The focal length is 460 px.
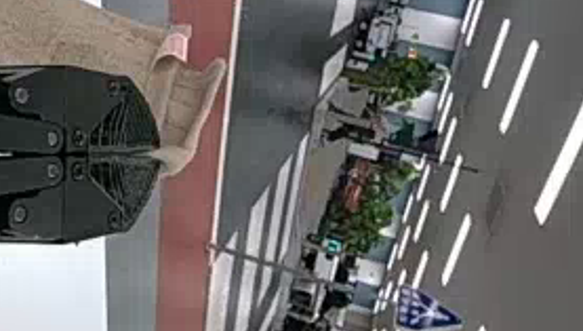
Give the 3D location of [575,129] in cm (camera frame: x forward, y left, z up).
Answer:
(381.4, -246.2, 30.9)

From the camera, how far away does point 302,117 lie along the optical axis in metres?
6.204

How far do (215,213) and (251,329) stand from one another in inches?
133.20

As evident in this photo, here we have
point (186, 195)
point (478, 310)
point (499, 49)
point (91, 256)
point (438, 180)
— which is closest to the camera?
point (91, 256)

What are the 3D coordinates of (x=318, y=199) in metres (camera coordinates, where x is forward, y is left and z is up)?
(10.061, -0.610, -0.738)

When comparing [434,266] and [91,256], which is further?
[434,266]

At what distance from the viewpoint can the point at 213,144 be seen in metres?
3.418

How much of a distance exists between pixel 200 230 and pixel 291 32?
223.3cm

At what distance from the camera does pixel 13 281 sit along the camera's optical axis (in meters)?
0.508

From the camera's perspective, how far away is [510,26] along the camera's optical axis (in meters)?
7.723

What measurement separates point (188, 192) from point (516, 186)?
3.810m

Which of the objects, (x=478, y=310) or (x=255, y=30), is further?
(x=478, y=310)

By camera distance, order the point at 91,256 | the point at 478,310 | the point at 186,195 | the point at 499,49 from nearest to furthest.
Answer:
the point at 91,256 < the point at 186,195 < the point at 478,310 < the point at 499,49

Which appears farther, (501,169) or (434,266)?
(434,266)

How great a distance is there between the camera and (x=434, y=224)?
9838 millimetres

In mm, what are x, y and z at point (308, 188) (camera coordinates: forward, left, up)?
(8212, -309, -413)

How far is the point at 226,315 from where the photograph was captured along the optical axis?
5.018 metres

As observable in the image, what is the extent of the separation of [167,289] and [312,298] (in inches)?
228.40

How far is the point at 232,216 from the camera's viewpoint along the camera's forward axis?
170.88 inches

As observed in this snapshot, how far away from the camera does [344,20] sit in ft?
24.665

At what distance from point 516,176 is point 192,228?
382.8 cm

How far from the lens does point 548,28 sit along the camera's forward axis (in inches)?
215.72

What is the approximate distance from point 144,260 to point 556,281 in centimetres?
310.6
